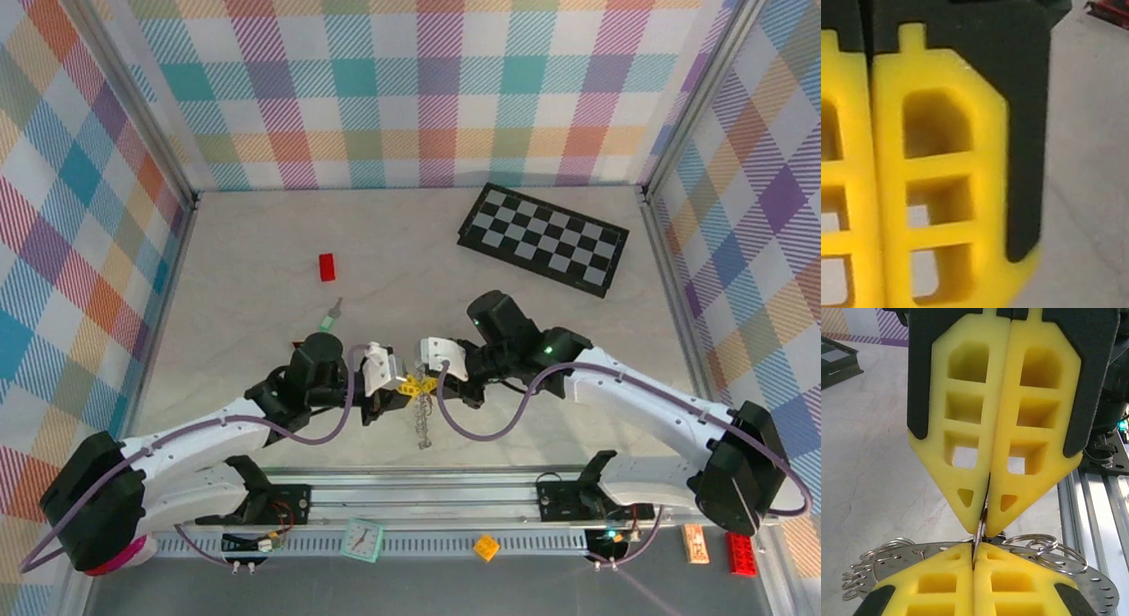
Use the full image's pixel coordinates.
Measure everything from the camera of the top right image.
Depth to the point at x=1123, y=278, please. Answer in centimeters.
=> 29.0 centimeters or so.
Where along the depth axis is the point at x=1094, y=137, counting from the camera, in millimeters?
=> 327 millimeters from the camera.
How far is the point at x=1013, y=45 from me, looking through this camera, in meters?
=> The depth is 0.092 meters.
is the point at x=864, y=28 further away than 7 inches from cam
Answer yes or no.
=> no
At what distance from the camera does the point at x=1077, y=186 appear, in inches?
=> Estimated at 12.3 inches.
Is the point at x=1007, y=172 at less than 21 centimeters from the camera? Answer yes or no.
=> yes
